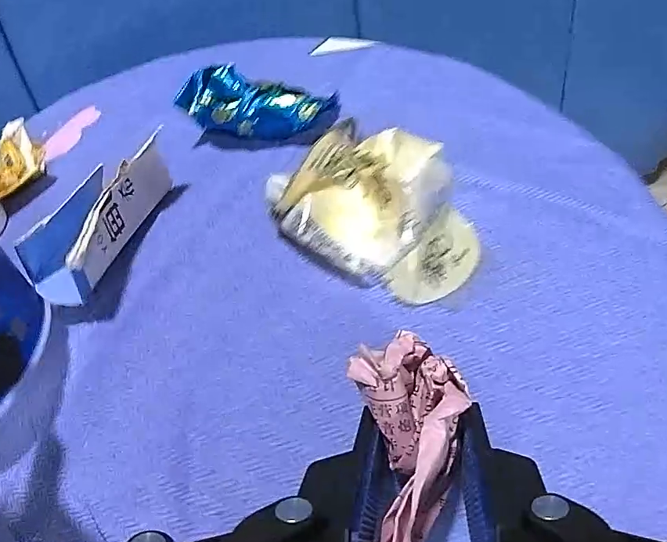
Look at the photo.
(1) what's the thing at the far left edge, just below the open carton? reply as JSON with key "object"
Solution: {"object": "blue and white cup or bin, partly out of frame"}
(2) The pink crumpled paper at (412, 391): more than 200 mm from the lens or not?
Solution: no
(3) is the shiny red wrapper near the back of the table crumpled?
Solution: It's crumpled, but the shiny wrapper there is blue, not red.
(4) Estimate the distance from the camera to the surface at (638, 147). In mm, please.
Solution: 921 mm
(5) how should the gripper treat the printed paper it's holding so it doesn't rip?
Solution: Keep the grip light and move it slowly without tugging, since thin crumpled paper tears easily.
